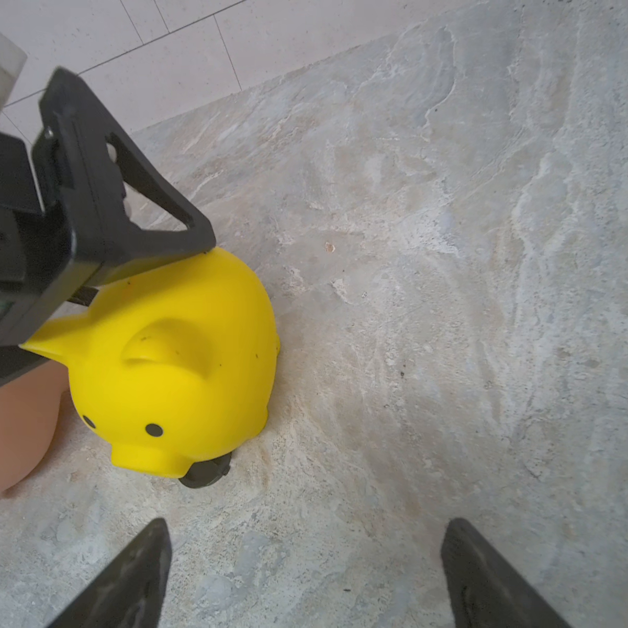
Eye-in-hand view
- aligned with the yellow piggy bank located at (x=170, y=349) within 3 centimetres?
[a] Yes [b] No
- b
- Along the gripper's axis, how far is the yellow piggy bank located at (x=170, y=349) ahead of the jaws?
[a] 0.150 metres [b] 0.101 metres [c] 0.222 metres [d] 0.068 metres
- d
